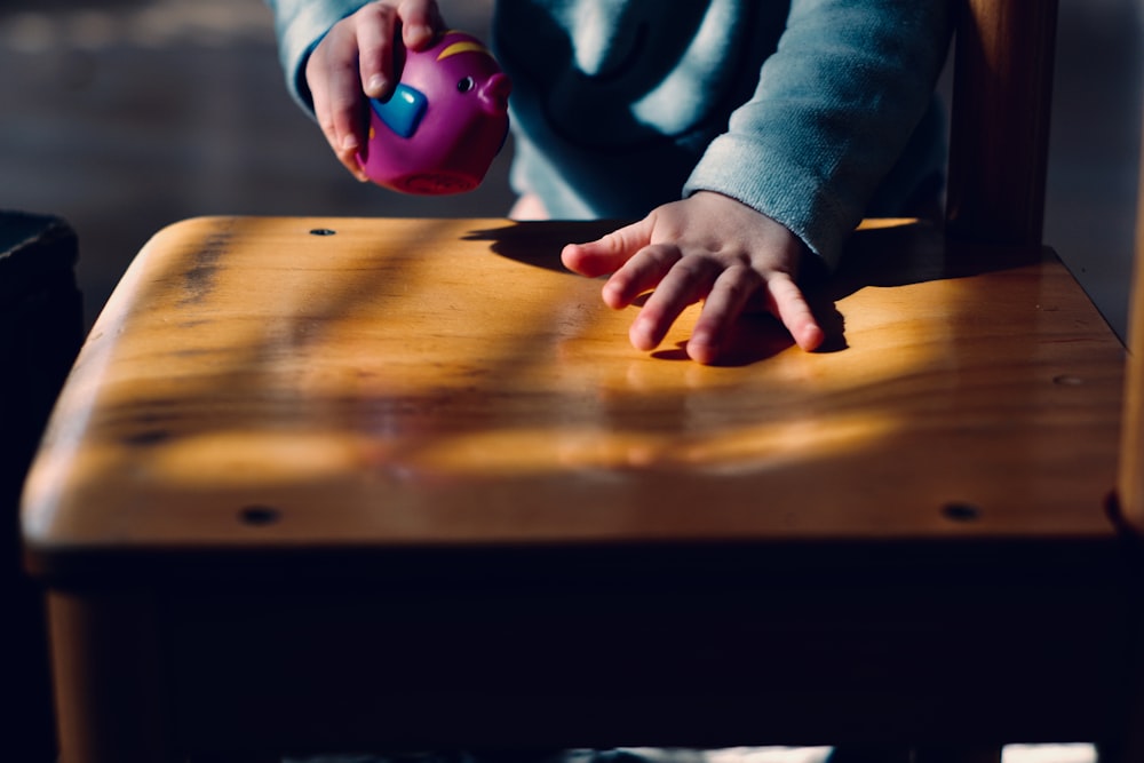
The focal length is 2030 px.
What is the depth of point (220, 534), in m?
0.566
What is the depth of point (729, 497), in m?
0.585
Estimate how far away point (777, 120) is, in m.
0.794
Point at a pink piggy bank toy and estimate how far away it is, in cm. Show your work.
Position in the image: (439, 120)
Endpoints: (394, 189), (485, 48)
Span in the image = sqrt((485 - 394)^2 + (189 - 48)^2) = 168 px
Actual span ≈ 6.6 cm
Depth = focal length * actual span / span in the image = 2030 * 6.6 / 168 = 79.8 cm
